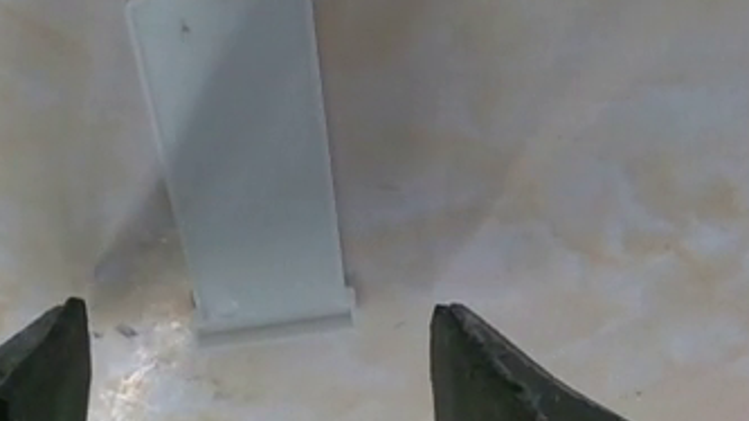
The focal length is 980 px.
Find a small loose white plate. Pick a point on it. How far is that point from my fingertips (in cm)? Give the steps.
Where the fingertips would meet: pixel (257, 319), depth: about 14.9 cm
Small loose white plate: pixel (241, 151), depth: about 14.0 cm
Forward = object depth - fingertip depth = 14.0 - 14.9 = -0.9 cm
Right of the fingertips: about -0.2 cm
Down from the fingertips: about -2.5 cm
Straight-line distance = sqrt(forward^2 + right^2 + down^2) = sqrt((-0.9)^2 + (-0.2)^2 + (-2.5)^2) = 2.7 cm
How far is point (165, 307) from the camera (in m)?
0.157
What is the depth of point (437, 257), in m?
0.155
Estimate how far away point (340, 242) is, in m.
0.151
